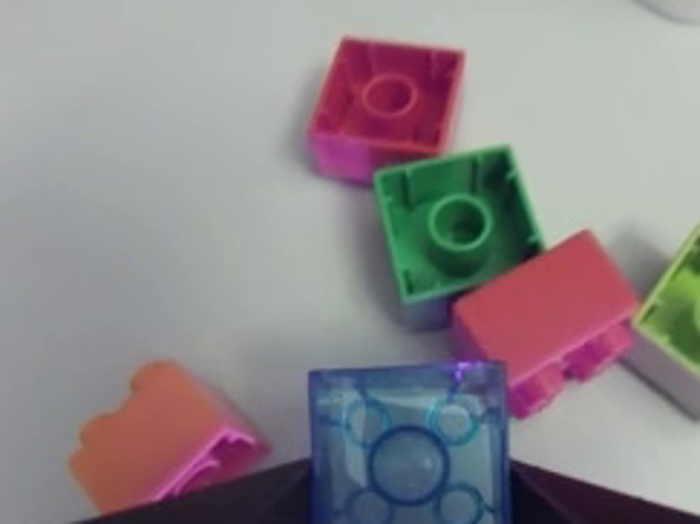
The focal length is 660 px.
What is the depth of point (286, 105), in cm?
17.5
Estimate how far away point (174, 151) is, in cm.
17.2
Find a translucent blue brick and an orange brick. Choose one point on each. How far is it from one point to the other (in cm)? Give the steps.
Translucent blue brick: pixel (413, 436), depth ≈ 9.8 cm
Orange brick: pixel (162, 430), depth ≈ 11.5 cm
Difference across the image ≈ 4.7 cm
Depth difference = 11.5 − 9.8 = 1.7 cm
Total distance = √(difference across the image² + depth difference²) = √(4.7² + 1.7²) = 5.0 cm
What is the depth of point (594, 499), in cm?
7.6
